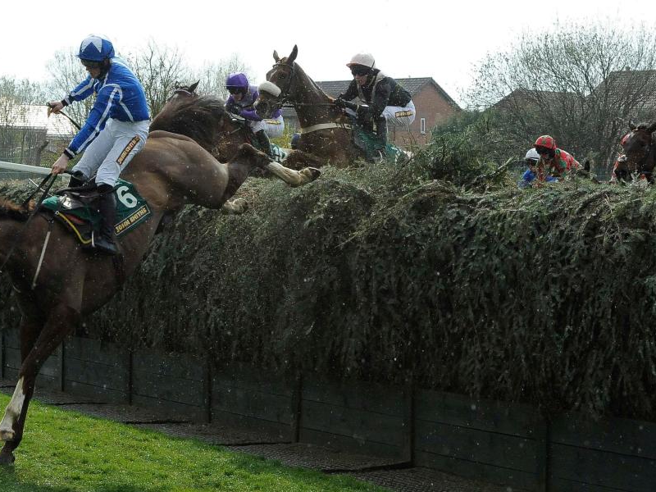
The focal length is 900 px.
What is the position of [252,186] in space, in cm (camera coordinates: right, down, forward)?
(-75, -59, 896)

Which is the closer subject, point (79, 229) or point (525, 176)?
point (79, 229)

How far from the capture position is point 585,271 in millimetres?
5638

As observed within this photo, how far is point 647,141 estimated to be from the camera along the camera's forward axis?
30.3ft

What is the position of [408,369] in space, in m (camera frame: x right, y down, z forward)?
(0.61, 0.94, 6.83)

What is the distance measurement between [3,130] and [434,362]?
37.1 meters

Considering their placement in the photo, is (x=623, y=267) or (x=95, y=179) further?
(x=95, y=179)

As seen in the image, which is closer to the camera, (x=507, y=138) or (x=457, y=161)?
(x=457, y=161)

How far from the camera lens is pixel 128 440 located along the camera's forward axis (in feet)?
24.4

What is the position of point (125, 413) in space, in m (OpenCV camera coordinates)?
(-2.02, 1.67, 9.00)

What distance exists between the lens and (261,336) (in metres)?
7.89

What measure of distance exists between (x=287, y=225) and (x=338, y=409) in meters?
1.59

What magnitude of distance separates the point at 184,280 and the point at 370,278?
92.7 inches

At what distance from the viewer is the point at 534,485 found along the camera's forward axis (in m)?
6.09

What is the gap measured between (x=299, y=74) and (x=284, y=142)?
57.0 feet

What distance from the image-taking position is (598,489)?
575 centimetres

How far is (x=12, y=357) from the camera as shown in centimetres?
1098

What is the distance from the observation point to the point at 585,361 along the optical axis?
5.70 m

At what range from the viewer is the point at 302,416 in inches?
305

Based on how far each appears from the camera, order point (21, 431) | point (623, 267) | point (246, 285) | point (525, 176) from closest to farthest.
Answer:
point (623, 267), point (21, 431), point (246, 285), point (525, 176)

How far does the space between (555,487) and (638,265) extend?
162cm

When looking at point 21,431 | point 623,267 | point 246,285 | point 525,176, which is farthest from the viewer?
point 525,176

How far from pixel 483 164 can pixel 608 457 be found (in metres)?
2.71
